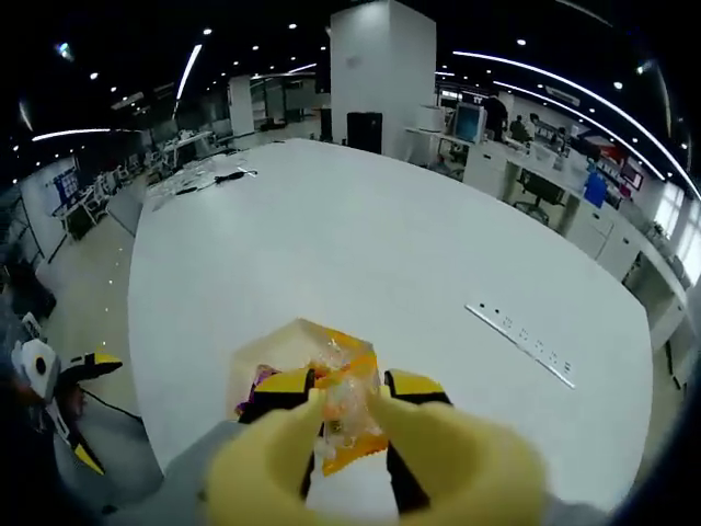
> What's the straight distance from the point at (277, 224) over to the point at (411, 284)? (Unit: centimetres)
36.9 centimetres
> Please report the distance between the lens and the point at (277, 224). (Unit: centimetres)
57.6 centimetres
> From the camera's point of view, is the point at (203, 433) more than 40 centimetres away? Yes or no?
no
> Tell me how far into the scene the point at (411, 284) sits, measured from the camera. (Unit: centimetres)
41.6 centimetres
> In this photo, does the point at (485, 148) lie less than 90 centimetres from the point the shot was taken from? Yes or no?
no
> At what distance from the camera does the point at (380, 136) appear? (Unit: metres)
2.336 metres
